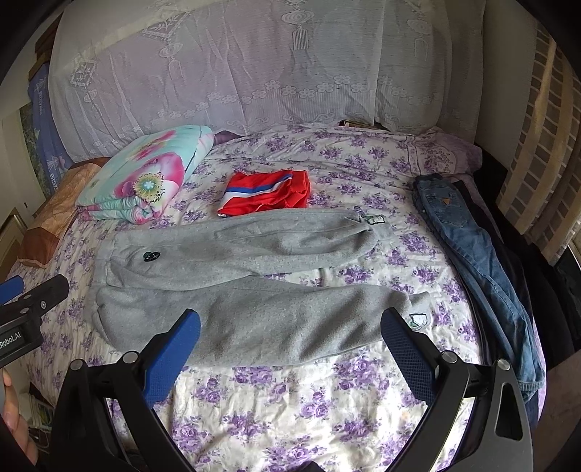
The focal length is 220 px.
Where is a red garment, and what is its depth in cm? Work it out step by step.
Position in the image: (283, 189)
Edge pixels: (224, 194), (309, 188)
Size in the image = √((309 - 224)² + (194 - 188)²) = 85 px
Actual size ≈ 21.1 cm
Distance = focal length · actual size / size in the image = 220 · 21.1 / 85 = 54.6 cm
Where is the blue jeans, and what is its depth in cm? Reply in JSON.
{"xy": [467, 243], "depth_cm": 42.0}
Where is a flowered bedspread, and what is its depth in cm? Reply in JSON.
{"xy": [348, 412], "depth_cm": 25.4}
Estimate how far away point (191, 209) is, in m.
0.56
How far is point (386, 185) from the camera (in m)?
0.61
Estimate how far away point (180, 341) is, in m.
0.09
